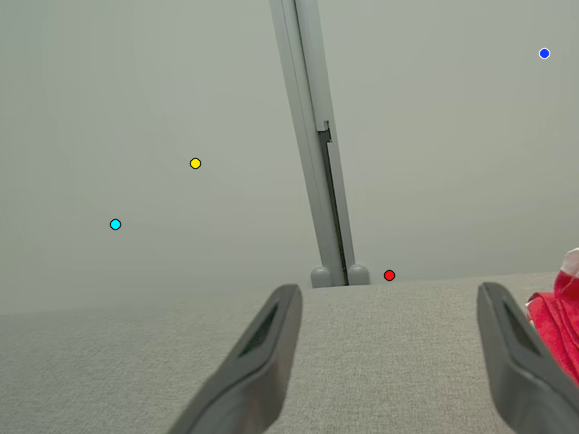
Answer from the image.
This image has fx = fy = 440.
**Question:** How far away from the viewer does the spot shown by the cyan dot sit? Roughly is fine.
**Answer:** The depth is 896mm.

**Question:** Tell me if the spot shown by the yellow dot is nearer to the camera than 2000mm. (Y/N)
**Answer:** Y

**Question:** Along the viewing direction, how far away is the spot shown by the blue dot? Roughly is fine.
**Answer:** 612mm, roughly.

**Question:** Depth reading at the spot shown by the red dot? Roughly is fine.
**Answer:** I'd say 785mm.

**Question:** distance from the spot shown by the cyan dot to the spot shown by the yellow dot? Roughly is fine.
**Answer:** approx 209mm

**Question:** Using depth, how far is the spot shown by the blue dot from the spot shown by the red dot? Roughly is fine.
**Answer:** I get 445mm.

